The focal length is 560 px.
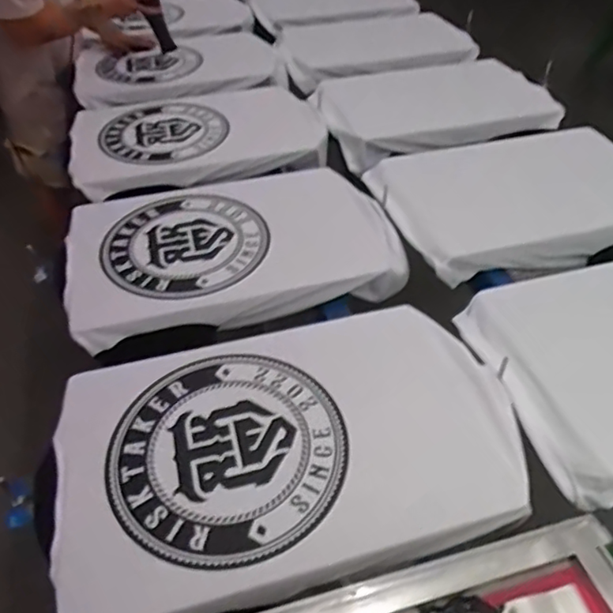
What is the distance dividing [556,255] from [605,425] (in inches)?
18.07

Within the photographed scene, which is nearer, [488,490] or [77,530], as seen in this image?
[77,530]

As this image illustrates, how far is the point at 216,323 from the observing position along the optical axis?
107.1cm

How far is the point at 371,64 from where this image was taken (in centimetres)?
205.2

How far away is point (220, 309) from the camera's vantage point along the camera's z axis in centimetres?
106.3

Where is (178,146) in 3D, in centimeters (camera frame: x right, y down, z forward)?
(-34.8, -43.7, 151.5)

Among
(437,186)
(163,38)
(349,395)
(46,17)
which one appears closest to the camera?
(349,395)

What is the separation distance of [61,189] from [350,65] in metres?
1.202

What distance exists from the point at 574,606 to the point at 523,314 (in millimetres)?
504

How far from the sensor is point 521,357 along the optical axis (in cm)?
96.6

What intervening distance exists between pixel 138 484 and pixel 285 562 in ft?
0.776

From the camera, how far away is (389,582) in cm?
64.9

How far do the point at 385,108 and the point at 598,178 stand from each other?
592 millimetres

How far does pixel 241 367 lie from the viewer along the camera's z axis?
934mm

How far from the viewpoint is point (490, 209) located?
148.8 cm

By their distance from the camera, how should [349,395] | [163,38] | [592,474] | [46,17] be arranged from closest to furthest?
[592,474], [349,395], [46,17], [163,38]

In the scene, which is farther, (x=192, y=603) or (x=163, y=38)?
(x=163, y=38)

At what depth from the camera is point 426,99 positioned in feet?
5.003

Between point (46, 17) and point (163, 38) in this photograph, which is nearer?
point (46, 17)

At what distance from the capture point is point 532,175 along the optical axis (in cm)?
148.0

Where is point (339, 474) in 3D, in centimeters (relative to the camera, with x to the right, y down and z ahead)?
(4.7, 23.9, 79.1)

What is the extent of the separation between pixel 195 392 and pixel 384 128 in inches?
37.39

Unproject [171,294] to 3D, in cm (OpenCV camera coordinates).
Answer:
(-26.2, -2.4, 108.1)
